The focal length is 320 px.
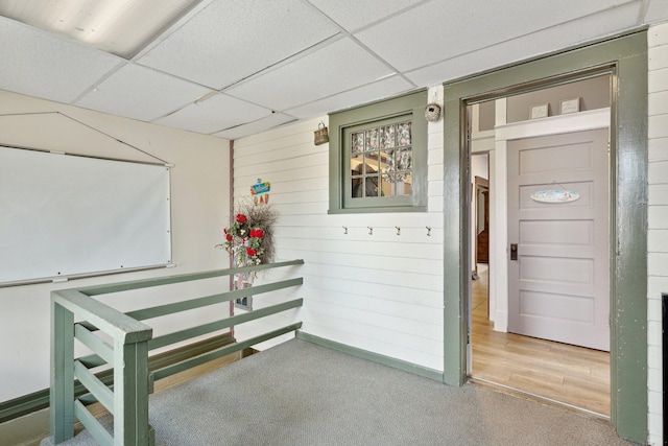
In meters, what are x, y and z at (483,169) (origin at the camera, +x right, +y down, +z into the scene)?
(3.41, -1.21, 7.39)

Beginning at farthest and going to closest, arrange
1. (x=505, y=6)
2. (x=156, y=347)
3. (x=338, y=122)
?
(x=338, y=122) → (x=156, y=347) → (x=505, y=6)

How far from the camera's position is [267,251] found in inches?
149

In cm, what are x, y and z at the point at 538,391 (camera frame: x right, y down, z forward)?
(154, 127, 246)

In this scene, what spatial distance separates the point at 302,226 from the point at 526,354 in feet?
8.36

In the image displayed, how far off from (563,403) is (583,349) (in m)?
1.36

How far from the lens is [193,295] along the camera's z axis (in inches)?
150

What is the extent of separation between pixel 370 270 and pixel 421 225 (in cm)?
64

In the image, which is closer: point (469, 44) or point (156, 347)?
point (469, 44)

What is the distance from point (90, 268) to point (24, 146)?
3.73 feet

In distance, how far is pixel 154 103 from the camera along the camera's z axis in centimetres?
287

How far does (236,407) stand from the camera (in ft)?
7.54

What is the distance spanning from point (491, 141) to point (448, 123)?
6.08 ft

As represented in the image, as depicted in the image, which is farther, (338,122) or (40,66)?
(338,122)

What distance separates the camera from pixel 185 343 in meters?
3.68

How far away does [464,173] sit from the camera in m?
2.51

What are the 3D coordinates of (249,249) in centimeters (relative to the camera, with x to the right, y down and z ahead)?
(-93, 29, 358)

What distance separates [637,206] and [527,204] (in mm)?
1839

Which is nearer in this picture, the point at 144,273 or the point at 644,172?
the point at 644,172

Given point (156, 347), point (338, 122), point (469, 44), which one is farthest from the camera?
point (338, 122)

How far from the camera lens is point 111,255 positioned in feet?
10.3

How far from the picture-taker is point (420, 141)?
8.73ft

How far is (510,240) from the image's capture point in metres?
3.72
